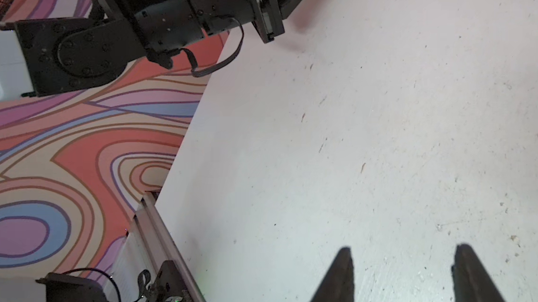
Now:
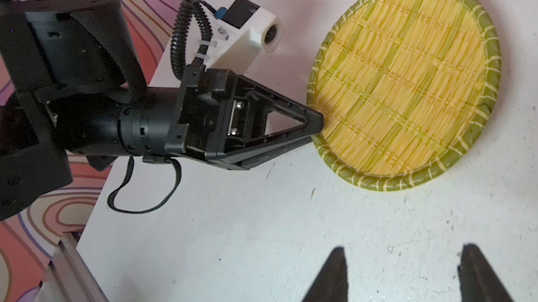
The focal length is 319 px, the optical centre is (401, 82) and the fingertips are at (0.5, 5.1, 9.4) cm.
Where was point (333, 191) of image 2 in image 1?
[382, 167]
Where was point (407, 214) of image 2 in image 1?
[458, 193]
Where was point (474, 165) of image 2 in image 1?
[533, 147]
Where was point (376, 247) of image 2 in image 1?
[425, 224]
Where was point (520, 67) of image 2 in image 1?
out of view
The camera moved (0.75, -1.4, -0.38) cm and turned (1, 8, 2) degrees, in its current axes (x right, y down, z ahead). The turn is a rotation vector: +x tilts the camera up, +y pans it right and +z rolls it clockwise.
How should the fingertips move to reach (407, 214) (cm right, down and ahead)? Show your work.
Match in image 1: (458, 193)
Lens distortion: small, but non-square pixels can throw off triangulation
Depth ≈ 25.4 cm
Right of the camera ≈ 0.5 cm
Down from the camera ≈ 9.8 cm
From the fingertips = (right, down, depth) - fingertips = (0.5, 9.8, 25.4) - (0.5, 5.1, 9.4) = (0.0, 4.7, 16.0) cm
Would the fingertips close on that exact spot? no
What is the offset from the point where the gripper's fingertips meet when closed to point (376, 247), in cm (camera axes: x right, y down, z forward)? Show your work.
Match in image 1: (425, 224)
Lens distortion: small, but non-square pixels can throw off triangulation
Depth ≈ 25.7 cm
Right of the camera ≈ -2.0 cm
Down from the camera ≈ 12.5 cm
From the fingertips = (right, down, depth) - fingertips = (-2.0, 12.5, 25.7) - (0.5, 5.1, 9.4) = (-2.5, 7.4, 16.3) cm
Would the fingertips close on that exact spot? no
